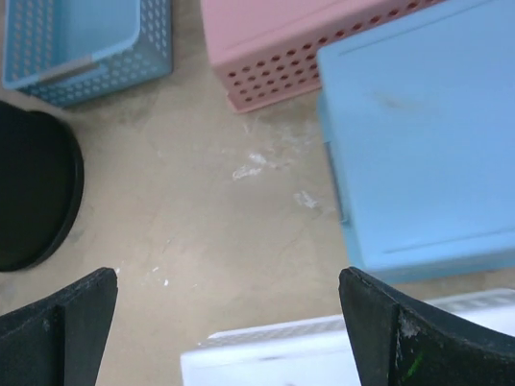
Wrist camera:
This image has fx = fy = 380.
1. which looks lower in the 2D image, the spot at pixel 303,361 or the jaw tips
The spot at pixel 303,361 is lower in the 2D image.
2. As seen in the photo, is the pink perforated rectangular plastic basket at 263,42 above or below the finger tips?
The pink perforated rectangular plastic basket at 263,42 appears above the finger tips in the photo.
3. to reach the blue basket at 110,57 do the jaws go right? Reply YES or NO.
NO
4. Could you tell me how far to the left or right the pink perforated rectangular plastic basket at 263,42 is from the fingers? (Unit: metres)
To be in line with the pink perforated rectangular plastic basket at 263,42, the fingertips should slide 0.031 m to the right.
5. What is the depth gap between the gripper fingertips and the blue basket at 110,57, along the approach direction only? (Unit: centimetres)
The approach-axis offset between the TCP and the blue basket at 110,57 is 32.7 cm.
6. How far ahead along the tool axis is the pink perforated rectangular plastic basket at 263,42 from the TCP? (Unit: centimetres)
The approach depth from the fingertips to the pink perforated rectangular plastic basket at 263,42 is about 26.2 cm.
